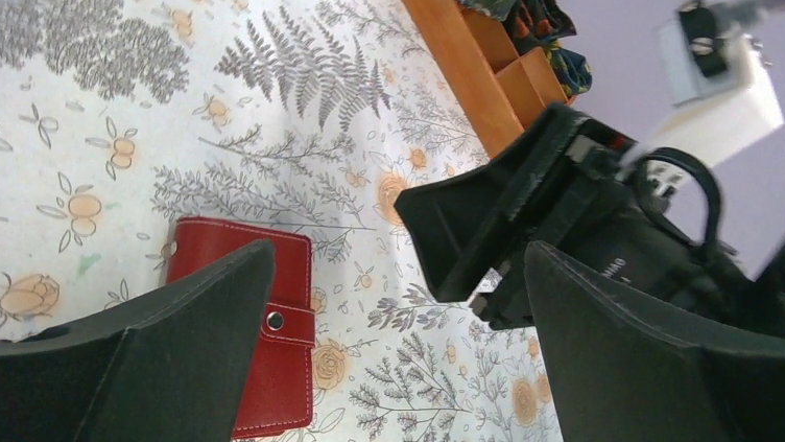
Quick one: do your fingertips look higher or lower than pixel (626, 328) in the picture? Higher
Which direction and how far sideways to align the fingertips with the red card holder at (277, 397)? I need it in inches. Left by 2.5 inches
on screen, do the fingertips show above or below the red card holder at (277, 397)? Above
